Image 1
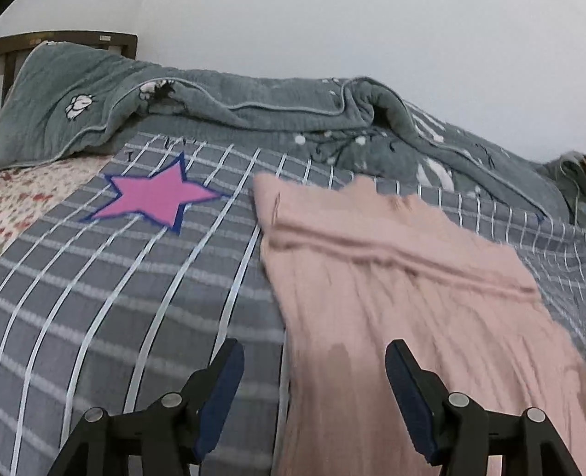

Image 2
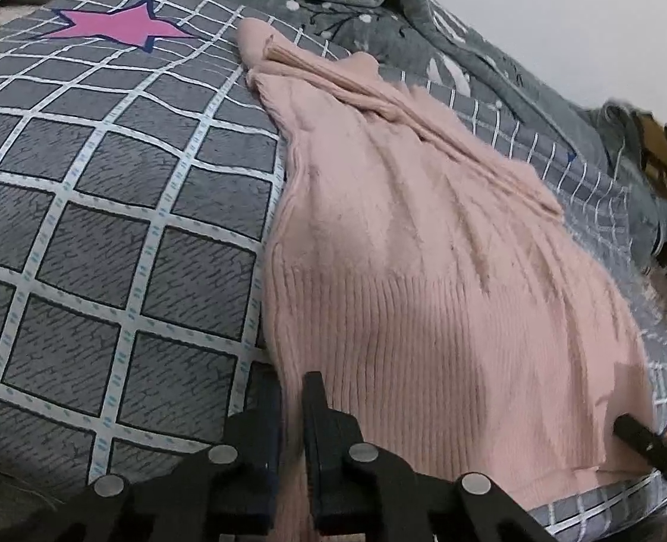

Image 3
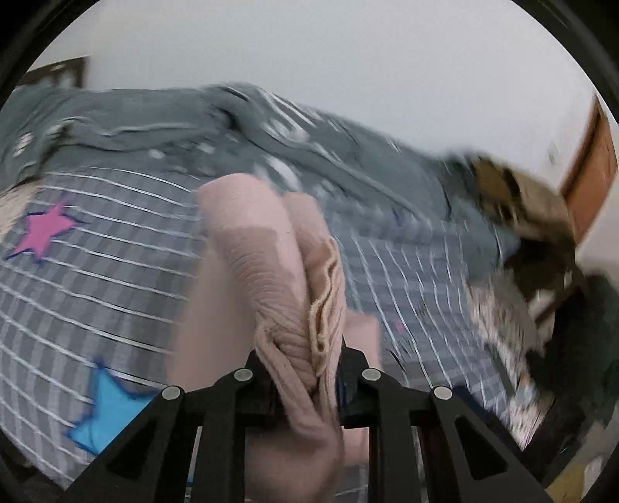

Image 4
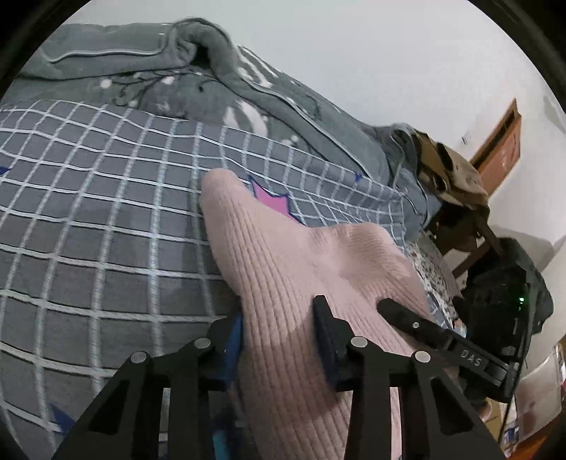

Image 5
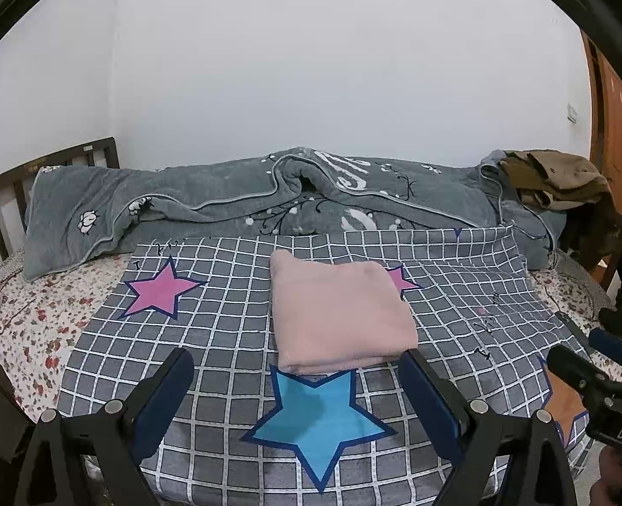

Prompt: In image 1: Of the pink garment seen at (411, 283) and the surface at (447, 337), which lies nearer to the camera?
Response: The surface at (447, 337) is nearer the lens.

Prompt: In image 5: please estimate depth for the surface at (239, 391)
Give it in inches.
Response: Roughly 11.1 inches from the viewpoint.

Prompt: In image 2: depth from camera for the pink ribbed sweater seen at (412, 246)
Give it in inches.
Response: 6.2 inches.

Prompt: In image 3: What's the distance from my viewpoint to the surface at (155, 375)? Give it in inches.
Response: Approximately 7.2 inches.

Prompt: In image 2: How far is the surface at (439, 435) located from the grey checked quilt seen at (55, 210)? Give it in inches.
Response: About 6.5 inches.

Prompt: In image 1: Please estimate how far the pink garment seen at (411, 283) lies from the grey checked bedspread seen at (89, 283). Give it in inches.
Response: 10.4 inches

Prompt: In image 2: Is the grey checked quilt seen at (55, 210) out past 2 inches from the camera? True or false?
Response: true

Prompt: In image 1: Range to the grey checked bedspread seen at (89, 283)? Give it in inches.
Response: Maybe 6.7 inches.

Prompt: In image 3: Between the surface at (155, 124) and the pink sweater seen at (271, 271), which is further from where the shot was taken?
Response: It would be the surface at (155, 124).

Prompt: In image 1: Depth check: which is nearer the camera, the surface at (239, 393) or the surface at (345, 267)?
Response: That would be the surface at (239, 393).

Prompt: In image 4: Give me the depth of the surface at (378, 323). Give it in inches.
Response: It's about 5.0 inches away.

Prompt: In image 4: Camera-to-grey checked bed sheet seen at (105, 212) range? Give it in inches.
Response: Estimated at 5.8 inches.

